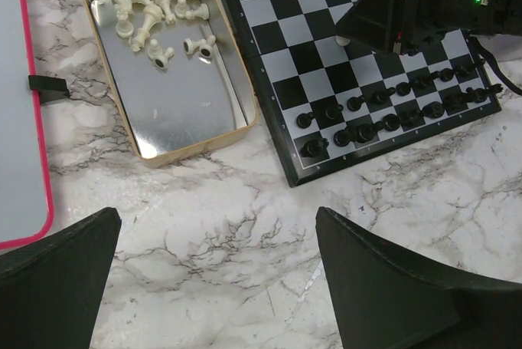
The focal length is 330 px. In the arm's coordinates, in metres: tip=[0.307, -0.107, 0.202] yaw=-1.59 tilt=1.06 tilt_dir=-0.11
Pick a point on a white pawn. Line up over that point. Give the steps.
White pawn: at (151, 11)
Spot straight below the gripper: (193, 225)
Error right in the picture ≈ -0.049 m
Error up in the picture ≈ 0.213 m
Picture right, in the arm's axes = (cos(yaw), sin(yaw)) = (cos(-1.59), sin(-1.59)) = (-0.019, -1.000)
Picture up, in the arm's axes = (-sin(yaw), cos(yaw)) = (1.000, -0.019)
Move = error right * picture right + error up * picture up = -0.049 * (-0.019, -1.000) + 0.213 * (1.000, -0.019) = (0.214, 0.045) m
Target = tip + move = (0.307, -0.107) + (0.214, 0.045) = (0.521, -0.062) m
Length of the move = sqrt(0.214^2 + 0.045^2) = 0.219 m
Lined up before moving (within 0.02 m)? 0.219 >= 0.02, so no
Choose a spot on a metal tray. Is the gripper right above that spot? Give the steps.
Metal tray: at (187, 105)
Spot straight below the gripper: (193, 225)
Error right in the picture ≈ -0.009 m
Error up in the picture ≈ 0.123 m
Picture right, in the arm's axes = (cos(yaw), sin(yaw)) = (cos(-1.59), sin(-1.59)) = (-0.019, -1.000)
Picture up, in the arm's axes = (-sin(yaw), cos(yaw)) = (1.000, -0.019)
Move = error right * picture right + error up * picture up = -0.009 * (-0.019, -1.000) + 0.123 * (1.000, -0.019) = (0.123, 0.007) m
Target = tip + move = (0.307, -0.107) + (0.123, 0.007) = (0.430, -0.100) m
Length of the move = sqrt(0.123^2 + 0.007^2) = 0.123 m
Lined up (within 0.02 m)? 0.123 >= 0.02, so no
